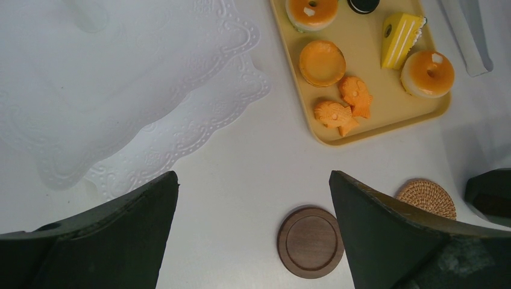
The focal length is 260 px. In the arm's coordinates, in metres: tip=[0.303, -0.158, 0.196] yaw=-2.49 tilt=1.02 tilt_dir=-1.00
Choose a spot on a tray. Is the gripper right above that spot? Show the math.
Tray: at (399, 109)
Spot straight below the gripper: (236, 178)
Error right in the image ~ 0.236 m
Error up in the image ~ 0.097 m
Image right, in the arm's axes = (cos(yaw), sin(yaw)) = (cos(-2.49), sin(-2.49)) = (-0.795, -0.606)
Image up, in the arm's axes = (-sin(yaw), cos(yaw)) = (0.606, -0.795)
Move = error right * image right + error up * image up = 0.236 * (-0.795, -0.606) + 0.097 * (0.606, -0.795) = (-0.129, -0.220) m
Target = tip + move = (0.303, -0.158) + (-0.129, -0.220) = (0.174, -0.378) m
Length of the move = sqrt((-0.129)**2 + (-0.220)**2) = 0.255 m
Lined up (within 0.02 m)? 0.255 >= 0.02, so no
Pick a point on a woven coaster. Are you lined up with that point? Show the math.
Woven coaster: at (421, 194)
Spot straight below the gripper: (236, 178)
Error right in the image ~ 0.259 m
Error up in the image ~ -0.024 m
Image right, in the arm's axes = (cos(yaw), sin(yaw)) = (cos(-2.49), sin(-2.49)) = (-0.795, -0.606)
Image up, in the arm's axes = (-sin(yaw), cos(yaw)) = (0.606, -0.795)
Move = error right * image right + error up * image up = 0.259 * (-0.795, -0.606) + (-0.024) * (0.606, -0.795) = (-0.220, -0.138) m
Target = tip + move = (0.303, -0.158) + (-0.220, -0.138) = (0.083, -0.296) m
Length of the move = sqrt((-0.220)**2 + (-0.138)**2) = 0.260 m
Lined up (within 0.02 m)? 0.260 >= 0.02, so no
